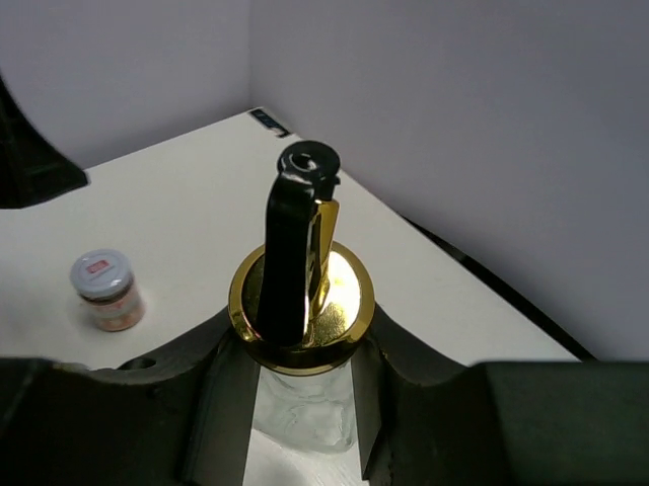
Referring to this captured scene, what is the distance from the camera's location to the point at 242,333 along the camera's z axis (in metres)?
0.101

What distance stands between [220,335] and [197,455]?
2.9 cm

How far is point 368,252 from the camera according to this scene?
0.648 m

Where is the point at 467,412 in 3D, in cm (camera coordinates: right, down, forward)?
(1.4, 1.6, 3.7)

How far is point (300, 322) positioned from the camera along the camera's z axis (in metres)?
0.102

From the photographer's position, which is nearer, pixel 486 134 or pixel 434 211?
pixel 486 134

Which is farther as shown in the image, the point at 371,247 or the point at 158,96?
the point at 158,96

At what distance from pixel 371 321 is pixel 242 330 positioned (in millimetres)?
33

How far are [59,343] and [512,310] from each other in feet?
2.084

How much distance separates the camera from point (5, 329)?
0.483m

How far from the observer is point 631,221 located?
48.3 cm

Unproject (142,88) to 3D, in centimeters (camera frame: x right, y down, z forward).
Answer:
(-32.1, -28.3, 69.3)

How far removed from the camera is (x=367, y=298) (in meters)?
0.113

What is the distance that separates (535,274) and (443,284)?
0.464 ft

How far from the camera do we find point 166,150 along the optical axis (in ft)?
2.398

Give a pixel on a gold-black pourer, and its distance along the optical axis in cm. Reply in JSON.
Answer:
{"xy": [302, 264], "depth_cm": 9.4}

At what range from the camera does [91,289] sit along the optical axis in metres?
0.433

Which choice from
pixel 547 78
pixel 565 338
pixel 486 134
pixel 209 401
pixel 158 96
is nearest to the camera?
pixel 209 401
